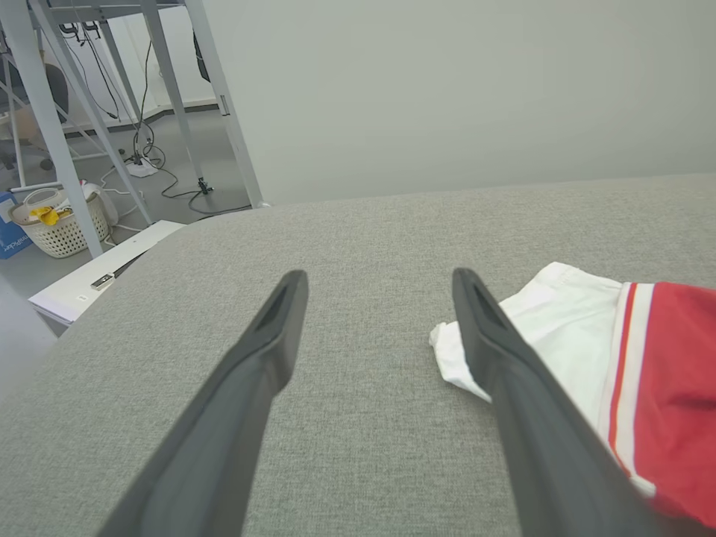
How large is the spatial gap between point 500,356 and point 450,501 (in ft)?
0.39

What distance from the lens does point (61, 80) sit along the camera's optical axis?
1899mm

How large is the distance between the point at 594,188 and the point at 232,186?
1.29 m

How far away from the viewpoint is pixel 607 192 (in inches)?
14.09

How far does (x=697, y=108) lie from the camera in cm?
49.4

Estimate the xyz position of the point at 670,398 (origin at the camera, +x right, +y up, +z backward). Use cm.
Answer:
(15.2, -6.4, -17.0)

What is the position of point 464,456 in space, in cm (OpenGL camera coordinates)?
(5.1, -9.0, -17.4)

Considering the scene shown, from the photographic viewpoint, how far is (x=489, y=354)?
0.08m

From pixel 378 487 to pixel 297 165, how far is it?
574 mm

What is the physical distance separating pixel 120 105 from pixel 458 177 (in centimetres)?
238.6

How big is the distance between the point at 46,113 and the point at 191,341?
0.86 metres

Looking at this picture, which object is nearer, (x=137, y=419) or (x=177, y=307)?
(x=137, y=419)

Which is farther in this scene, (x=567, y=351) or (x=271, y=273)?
(x=271, y=273)

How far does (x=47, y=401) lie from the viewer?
0.24 m

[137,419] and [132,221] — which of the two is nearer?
[137,419]

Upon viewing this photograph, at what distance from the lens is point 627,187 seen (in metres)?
0.36

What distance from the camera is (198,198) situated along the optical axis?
1354 mm

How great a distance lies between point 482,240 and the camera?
30.5cm

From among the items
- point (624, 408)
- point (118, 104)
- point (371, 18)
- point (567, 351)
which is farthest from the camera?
point (118, 104)

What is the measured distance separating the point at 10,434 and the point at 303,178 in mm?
532

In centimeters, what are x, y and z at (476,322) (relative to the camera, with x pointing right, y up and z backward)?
(2.8, -1.3, -8.6)

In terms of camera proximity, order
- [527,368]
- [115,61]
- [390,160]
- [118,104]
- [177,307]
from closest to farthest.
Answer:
[527,368], [177,307], [390,160], [115,61], [118,104]

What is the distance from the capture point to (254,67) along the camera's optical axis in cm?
56.0
